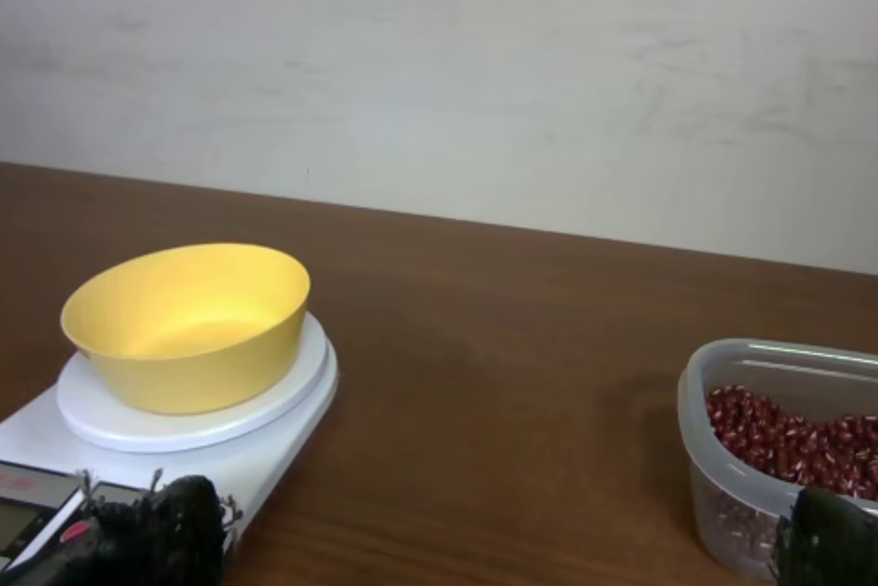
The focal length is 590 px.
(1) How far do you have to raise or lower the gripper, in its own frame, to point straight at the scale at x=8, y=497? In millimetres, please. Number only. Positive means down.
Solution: 126
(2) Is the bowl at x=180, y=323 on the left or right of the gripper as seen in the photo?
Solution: left
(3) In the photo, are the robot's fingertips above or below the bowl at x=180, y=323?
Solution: below
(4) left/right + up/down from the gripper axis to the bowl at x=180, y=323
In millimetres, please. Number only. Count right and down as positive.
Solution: (-203, 93)
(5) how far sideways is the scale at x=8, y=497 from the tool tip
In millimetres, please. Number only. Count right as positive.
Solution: -233
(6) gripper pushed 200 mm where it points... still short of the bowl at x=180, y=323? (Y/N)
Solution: Y
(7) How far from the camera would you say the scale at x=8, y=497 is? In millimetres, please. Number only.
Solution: 271
